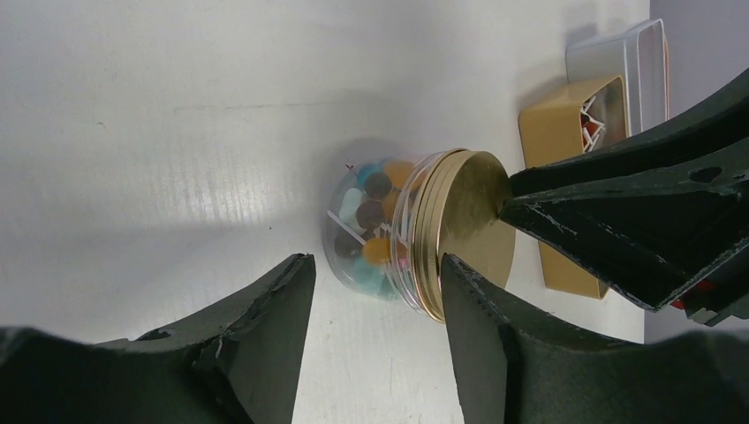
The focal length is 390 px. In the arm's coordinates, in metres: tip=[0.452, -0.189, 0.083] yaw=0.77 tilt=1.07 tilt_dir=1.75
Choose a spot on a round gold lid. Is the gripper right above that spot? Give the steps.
Round gold lid: at (458, 227)
Going straight down, the gripper lands at: (293, 249)
Gap right in the image ≈ 0.040 m
Gap up in the image ≈ 0.013 m
Image right, in the arm's axes = (cos(yaw), sin(yaw)) = (cos(0.77), sin(0.77)) = (0.718, 0.696)
Image up, in the arm's axes = (-sin(yaw), cos(yaw)) = (-0.696, 0.718)
Move = gap right × image right + gap up × image up = 0.040 × (0.718, 0.696) + 0.013 × (-0.696, 0.718) = (0.020, 0.037) m
Goal = tip + move = (0.452, -0.189) + (0.020, 0.037) = (0.472, -0.152) m
Length of the move = √(0.020² + 0.037²) = 0.042 m
Lined up (within 0.02 m)? 0.042 ≥ 0.02, so no
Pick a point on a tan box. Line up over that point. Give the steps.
Tan box: at (552, 139)
Going straight down, the gripper lands at: (293, 249)
Gap right in the image ≈ 0.227 m
Gap up in the image ≈ 0.074 m
Image right, in the arm's axes = (cos(yaw), sin(yaw)) = (cos(0.77), sin(0.77)) = (0.718, 0.696)
Image up, in the arm's axes = (-sin(yaw), cos(yaw)) = (-0.696, 0.718)
Move = gap right × image right + gap up × image up = 0.227 × (0.718, 0.696) + 0.074 × (-0.696, 0.718) = (0.111, 0.211) m
Goal = tip + move = (0.452, -0.189) + (0.111, 0.211) = (0.563, 0.022) m
Length of the move = √(0.111² + 0.211²) = 0.238 m
Lined up before moving (within 0.02 m)? 0.238 ≥ 0.02, so no
